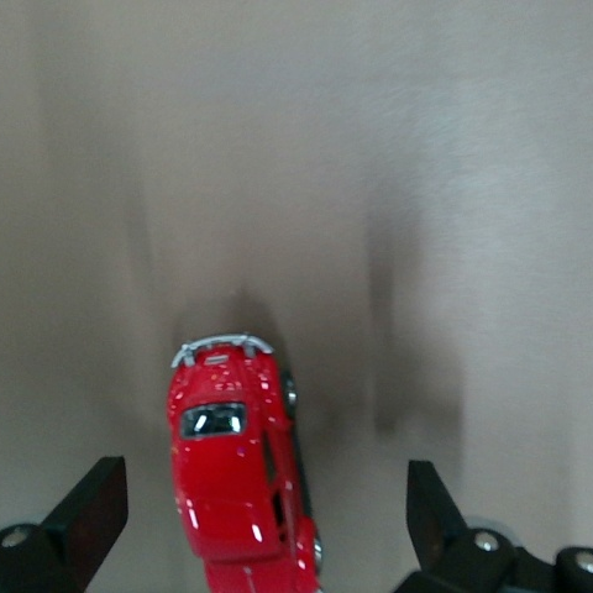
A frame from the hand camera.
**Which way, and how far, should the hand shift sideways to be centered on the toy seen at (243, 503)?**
Left 7 mm.

